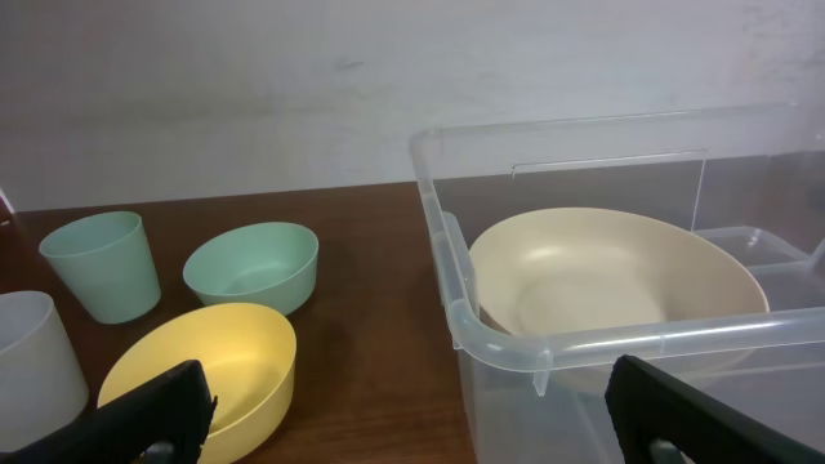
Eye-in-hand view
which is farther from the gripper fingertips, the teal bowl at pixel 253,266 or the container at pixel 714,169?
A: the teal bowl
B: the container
B

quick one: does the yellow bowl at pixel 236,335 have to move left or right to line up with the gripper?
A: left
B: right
B

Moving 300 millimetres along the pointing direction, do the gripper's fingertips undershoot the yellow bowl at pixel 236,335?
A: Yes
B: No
B

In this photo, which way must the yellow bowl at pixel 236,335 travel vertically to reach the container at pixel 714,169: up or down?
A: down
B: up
B

